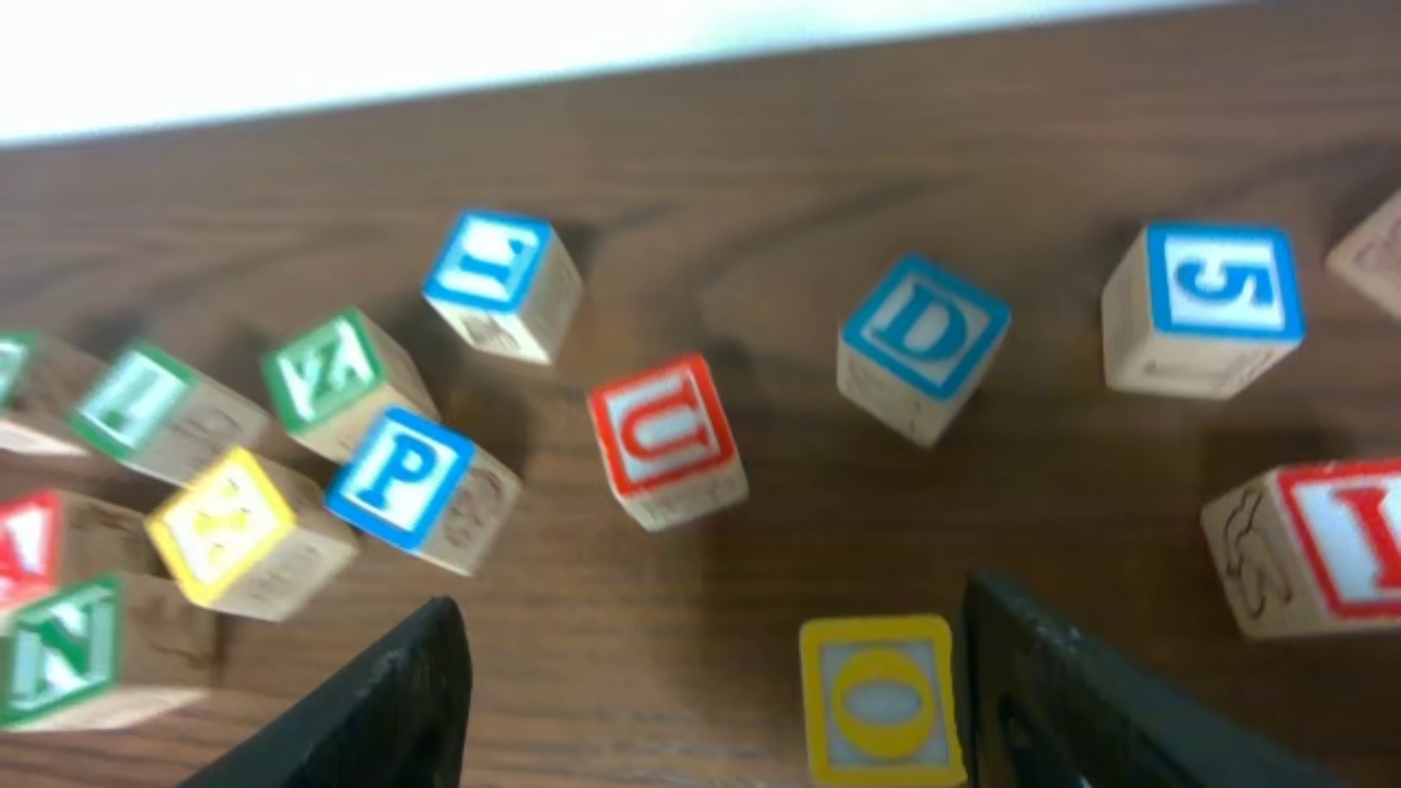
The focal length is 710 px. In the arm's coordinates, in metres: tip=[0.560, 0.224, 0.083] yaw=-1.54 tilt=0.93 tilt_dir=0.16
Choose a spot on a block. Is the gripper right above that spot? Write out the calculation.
Block: pixel (1198, 305)
Spot straight below the gripper: (750, 703)
Error right in the picture ≈ 0.106 m
Error up in the picture ≈ 0.080 m
Picture right, in the arm's axes = (cos(yaw), sin(yaw)) = (cos(-1.54), sin(-1.54)) = (0.031, -1.000)
Picture up, in the arm's axes = (-sin(yaw), cos(yaw)) = (1.000, 0.031)
Move = error right × picture right + error up × picture up = 0.106 × (0.031, -1.000) + 0.080 × (1.000, 0.031) = (0.083, -0.104) m
Target = tip + move = (0.560, 0.224) + (0.083, -0.104) = (0.643, 0.120) m
Length of the move = √(0.083² + (-0.104)²) = 0.133 m
Lined up (within 0.02 m)? 0.133 ≥ 0.02, so no
